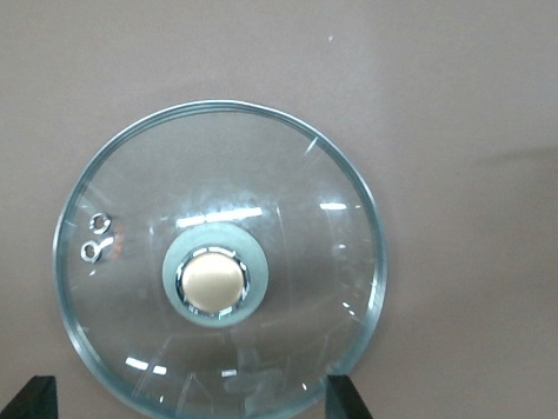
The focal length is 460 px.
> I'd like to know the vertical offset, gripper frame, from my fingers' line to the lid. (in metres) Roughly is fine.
0.03 up
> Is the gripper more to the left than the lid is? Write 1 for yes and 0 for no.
1
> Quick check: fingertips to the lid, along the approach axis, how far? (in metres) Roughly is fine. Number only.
0.13
